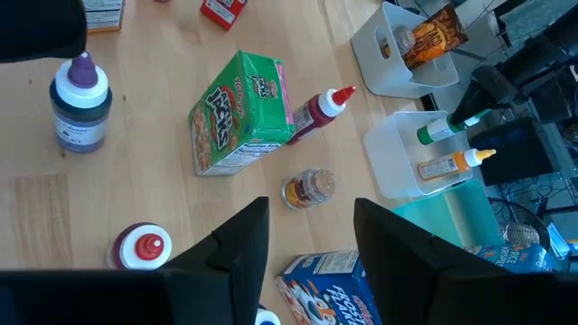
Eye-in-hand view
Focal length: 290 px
(1) Specify the displacement of the fingertips to the green cereal box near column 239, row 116, resolved along the gripper's left-right, up-down and forward-back axes. Answer in centimetres.
Solution: 4.8 cm to the left / 0.8 cm up / 12.9 cm forward.
(2) How should I move, left or right, to get my gripper in line with the red bottle near column 318, row 112?
Solution: Right.
(3) What's the approach-axis offset to the red bottle near column 318, row 112 from the fingertips? Answer in centimetres.
Solution: About 22.1 cm.
